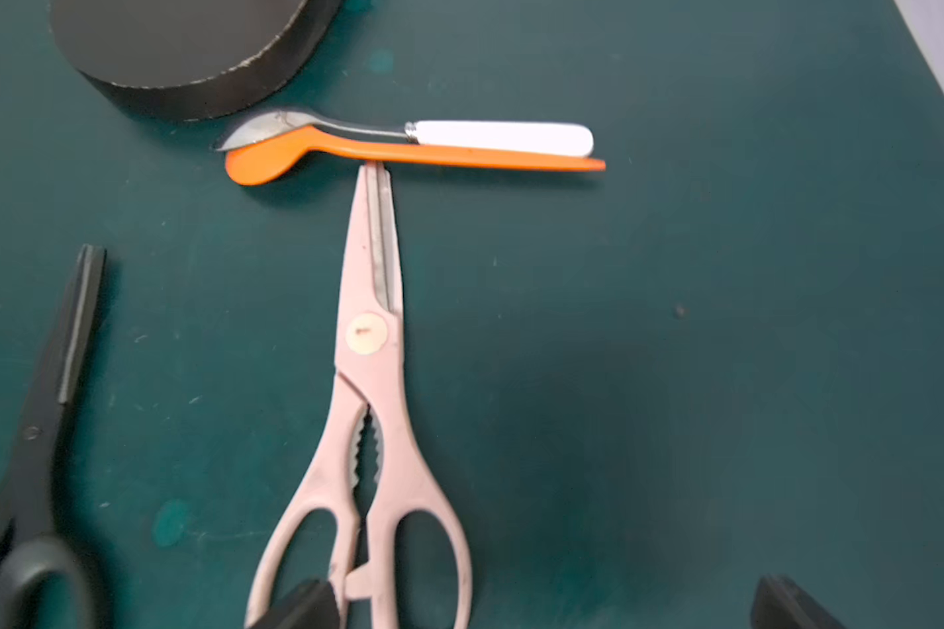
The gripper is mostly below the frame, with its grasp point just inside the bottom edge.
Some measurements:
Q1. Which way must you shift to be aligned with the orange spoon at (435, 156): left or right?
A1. left

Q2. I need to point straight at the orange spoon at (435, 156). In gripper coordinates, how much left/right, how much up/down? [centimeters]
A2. left 4.3, then up 7.5

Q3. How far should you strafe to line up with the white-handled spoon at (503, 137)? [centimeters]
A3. left 1.1

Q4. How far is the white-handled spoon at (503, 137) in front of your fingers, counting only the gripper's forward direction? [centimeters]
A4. 18.2

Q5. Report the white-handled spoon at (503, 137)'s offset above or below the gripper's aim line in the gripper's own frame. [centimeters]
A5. up 8.3

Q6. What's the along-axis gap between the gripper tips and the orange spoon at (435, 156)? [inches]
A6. 6.7

